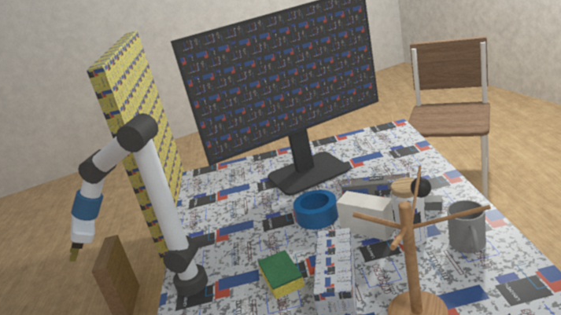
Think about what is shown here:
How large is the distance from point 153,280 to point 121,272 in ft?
0.90

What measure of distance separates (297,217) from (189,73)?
1.499 feet

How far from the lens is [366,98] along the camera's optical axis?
1435 mm

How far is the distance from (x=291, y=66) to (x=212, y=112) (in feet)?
0.83

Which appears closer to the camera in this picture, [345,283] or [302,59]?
[345,283]

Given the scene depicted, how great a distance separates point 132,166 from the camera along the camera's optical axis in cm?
197.3

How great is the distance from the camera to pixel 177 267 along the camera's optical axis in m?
1.03

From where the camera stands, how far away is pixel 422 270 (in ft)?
3.18

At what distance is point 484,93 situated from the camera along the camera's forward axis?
2.68 m

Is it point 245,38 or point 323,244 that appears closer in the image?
point 323,244

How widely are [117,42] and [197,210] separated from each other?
1.23 metres

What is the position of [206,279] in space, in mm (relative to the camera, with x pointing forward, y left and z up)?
(1074, 166, -274)

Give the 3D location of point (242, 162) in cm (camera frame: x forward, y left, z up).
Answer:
(161.4, 12.9, -1.6)

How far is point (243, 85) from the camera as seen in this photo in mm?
1258

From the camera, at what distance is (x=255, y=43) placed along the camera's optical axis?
1.23m

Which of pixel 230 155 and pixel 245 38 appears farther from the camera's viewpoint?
pixel 230 155

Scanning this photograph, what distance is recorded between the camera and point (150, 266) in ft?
9.08
